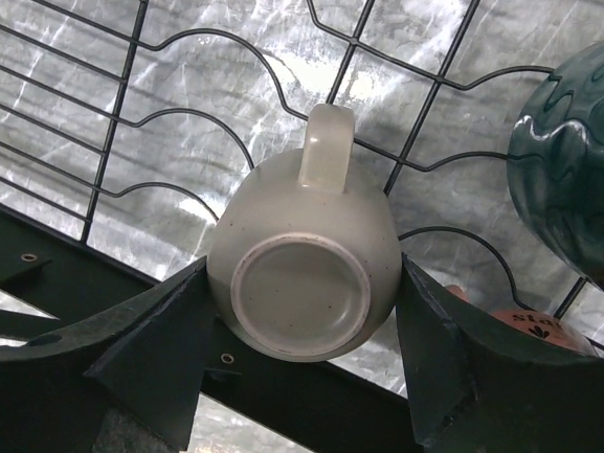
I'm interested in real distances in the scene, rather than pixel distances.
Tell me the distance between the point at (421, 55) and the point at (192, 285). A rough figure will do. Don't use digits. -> Fourteen centimetres
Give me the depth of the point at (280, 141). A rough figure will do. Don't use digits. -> Twenty centimetres
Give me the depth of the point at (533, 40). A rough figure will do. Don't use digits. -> Seventeen centimetres
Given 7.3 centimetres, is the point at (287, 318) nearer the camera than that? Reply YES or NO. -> NO
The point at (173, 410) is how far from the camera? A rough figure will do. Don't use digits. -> Eleven centimetres
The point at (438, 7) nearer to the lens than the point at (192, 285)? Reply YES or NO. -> NO
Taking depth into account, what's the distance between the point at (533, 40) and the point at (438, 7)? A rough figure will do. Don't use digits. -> Four centimetres
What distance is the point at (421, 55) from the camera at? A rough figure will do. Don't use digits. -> Eighteen centimetres
